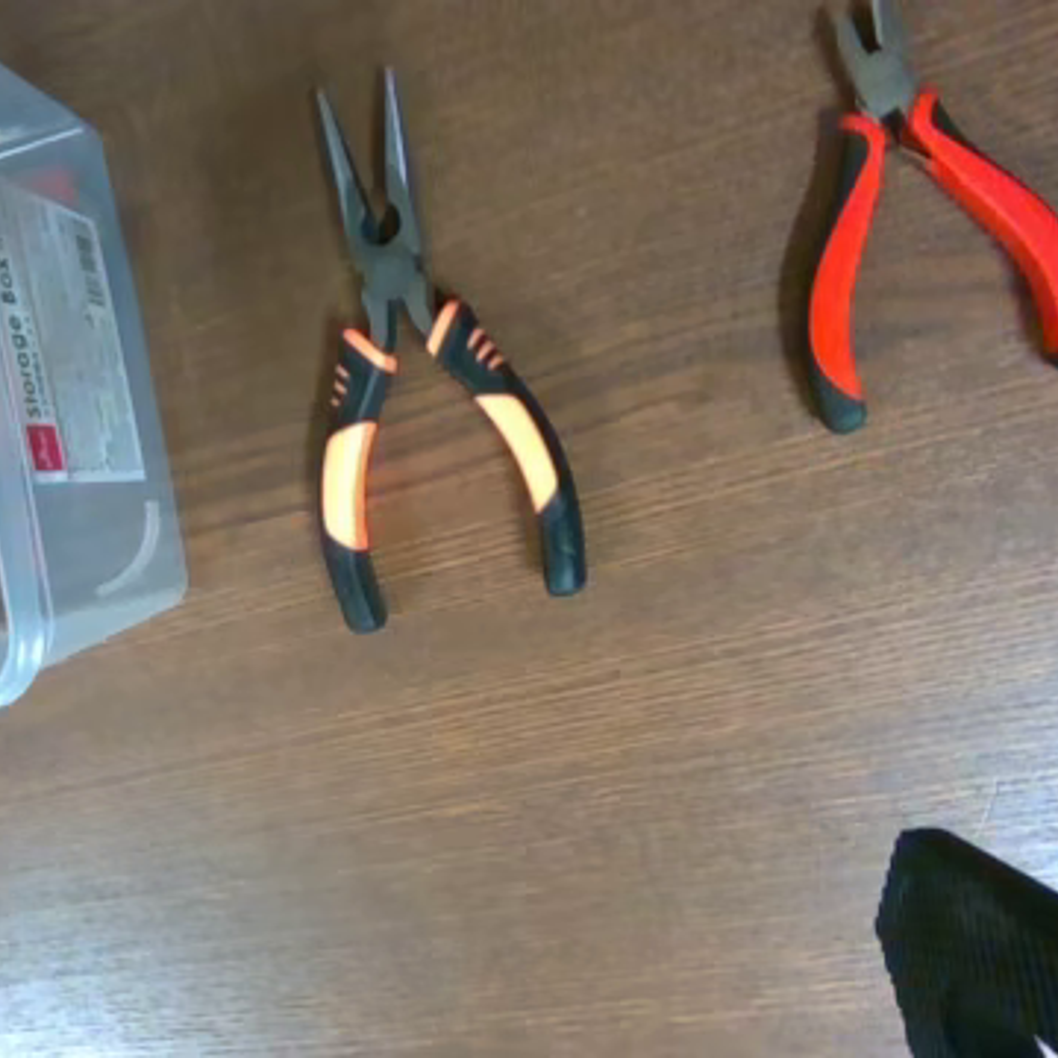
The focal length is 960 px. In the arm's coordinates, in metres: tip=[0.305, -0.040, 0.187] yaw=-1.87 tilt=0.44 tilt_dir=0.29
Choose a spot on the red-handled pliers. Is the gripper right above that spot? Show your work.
Red-handled pliers: at (897, 104)
Spot straight below the gripper: (593, 601)
Gap right in the image ≈ 0.078 m
Gap up in the image ≈ 0.135 m
Image right, in the arm's axes = (cos(yaw), sin(yaw)) = (cos(-1.87), sin(-1.87)) = (-0.295, -0.956)
Image up, in the arm's axes = (-sin(yaw), cos(yaw)) = (0.956, -0.295)
Move = gap right × image right + gap up × image up = 0.078 × (-0.295, -0.956) + 0.135 × (0.956, -0.295) = (0.106, -0.114) m
Goal = tip + move = (0.305, -0.040) + (0.106, -0.114) = (0.411, -0.154) m
Distance to move = √(0.106² + (-0.114)²) = 0.156 m
Lined up (within 0.02 m)? 0.156 ≥ 0.02, so no
